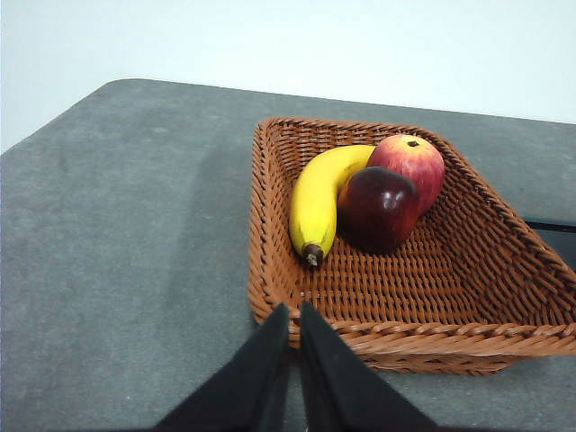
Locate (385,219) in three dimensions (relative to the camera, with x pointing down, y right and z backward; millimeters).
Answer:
(2, 67, -303)

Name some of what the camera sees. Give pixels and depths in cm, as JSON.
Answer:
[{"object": "wicker basket", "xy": [423, 337], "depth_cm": 19.7}, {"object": "banana", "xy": [320, 199], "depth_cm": 31.5}, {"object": "red-orange fruit", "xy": [410, 161], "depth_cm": 33.9}, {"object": "dark maroon fruit", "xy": [378, 206], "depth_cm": 30.2}]

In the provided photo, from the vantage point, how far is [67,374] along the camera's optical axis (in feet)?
0.749

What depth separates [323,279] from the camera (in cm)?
30.0

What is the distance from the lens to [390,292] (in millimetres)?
297

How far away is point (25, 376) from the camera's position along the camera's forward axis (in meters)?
0.224

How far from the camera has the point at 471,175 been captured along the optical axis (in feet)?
1.150

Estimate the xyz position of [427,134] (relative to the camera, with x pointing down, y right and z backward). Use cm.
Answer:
(-8.5, 13.7, -42.6)

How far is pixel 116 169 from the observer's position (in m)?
0.426

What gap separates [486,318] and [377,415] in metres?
0.244

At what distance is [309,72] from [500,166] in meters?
0.337

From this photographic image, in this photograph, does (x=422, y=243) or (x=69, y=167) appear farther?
(x=69, y=167)

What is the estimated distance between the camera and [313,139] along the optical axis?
428 mm

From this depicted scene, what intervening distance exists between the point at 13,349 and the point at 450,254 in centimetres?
31.0

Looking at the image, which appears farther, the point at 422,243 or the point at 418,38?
the point at 418,38

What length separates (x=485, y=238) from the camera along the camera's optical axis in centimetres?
30.8

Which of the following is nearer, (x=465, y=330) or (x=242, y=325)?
(x=465, y=330)

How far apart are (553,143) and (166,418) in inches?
28.16
